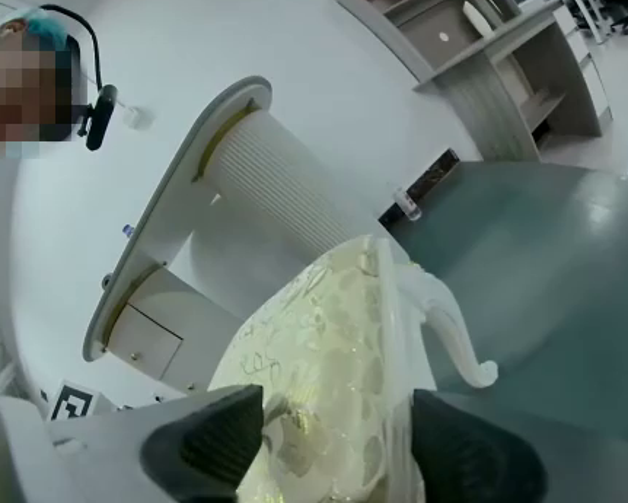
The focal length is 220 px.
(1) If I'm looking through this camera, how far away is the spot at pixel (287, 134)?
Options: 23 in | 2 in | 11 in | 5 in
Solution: 23 in
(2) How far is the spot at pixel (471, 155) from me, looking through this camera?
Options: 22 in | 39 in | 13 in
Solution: 39 in
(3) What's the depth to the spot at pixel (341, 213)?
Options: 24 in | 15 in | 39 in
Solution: 24 in
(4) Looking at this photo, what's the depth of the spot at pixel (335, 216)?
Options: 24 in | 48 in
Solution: 24 in
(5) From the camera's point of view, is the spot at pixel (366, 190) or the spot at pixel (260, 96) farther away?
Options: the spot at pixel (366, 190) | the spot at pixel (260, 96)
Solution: the spot at pixel (366, 190)
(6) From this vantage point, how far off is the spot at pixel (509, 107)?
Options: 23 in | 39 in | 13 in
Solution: 23 in
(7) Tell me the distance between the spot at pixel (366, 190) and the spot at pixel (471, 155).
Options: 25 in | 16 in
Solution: 25 in
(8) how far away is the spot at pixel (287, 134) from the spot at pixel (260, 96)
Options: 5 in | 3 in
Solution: 5 in
